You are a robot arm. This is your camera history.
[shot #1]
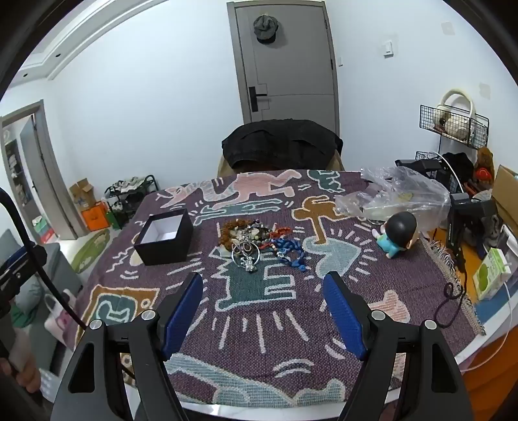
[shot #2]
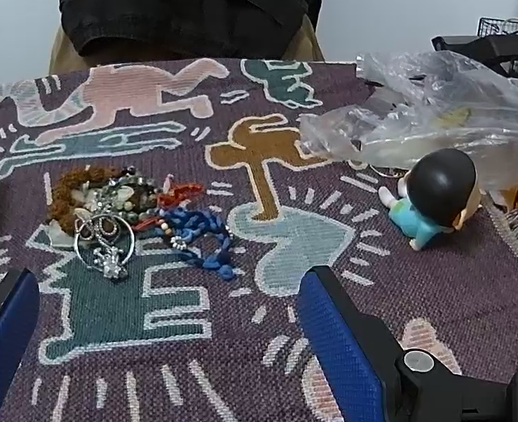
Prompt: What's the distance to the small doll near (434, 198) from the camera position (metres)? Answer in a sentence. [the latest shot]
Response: The small doll near (434, 198) has a depth from the camera of 0.33 m.

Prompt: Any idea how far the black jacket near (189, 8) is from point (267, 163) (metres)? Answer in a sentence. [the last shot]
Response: Taking depth into account, the black jacket near (189, 8) and point (267, 163) are 0.44 m apart.

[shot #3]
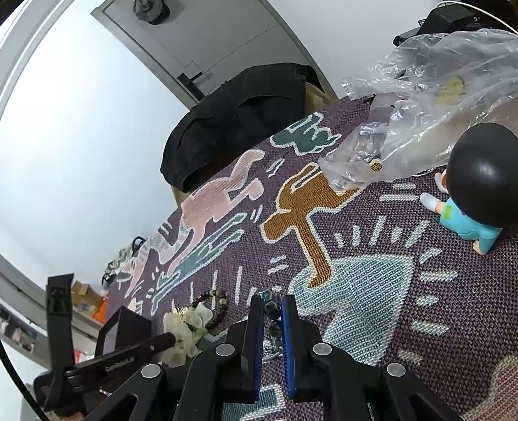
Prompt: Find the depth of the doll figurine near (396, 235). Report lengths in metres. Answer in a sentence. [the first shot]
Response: The scene depth at the doll figurine near (396, 235) is 0.28 m.

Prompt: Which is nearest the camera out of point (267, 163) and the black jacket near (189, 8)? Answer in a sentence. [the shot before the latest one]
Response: Between point (267, 163) and the black jacket near (189, 8), the one that comes first in depth is point (267, 163).

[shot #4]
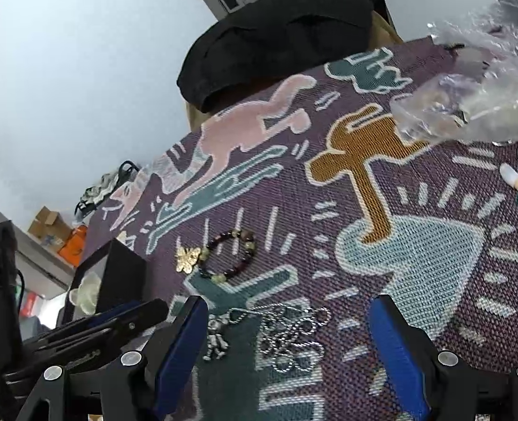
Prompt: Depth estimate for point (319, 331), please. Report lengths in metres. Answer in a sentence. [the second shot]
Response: From where the picture was taken, point (319, 331) is about 0.11 m away.

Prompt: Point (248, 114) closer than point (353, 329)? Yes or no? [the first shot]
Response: No

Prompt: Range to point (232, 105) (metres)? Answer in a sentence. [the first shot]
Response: Looking through the camera, point (232, 105) is about 1.52 m away.

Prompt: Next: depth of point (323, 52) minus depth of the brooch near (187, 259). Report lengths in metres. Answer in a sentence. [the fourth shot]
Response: The depth of point (323, 52) exceeds that of the brooch near (187, 259) by 0.18 m.

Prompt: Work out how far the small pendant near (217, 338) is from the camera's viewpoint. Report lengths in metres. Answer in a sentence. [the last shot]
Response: From the lens, the small pendant near (217, 338) is about 0.22 m away.

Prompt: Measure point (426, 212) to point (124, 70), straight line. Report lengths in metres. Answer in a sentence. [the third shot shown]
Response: Point (426, 212) and point (124, 70) sit about 1.79 m from each other.

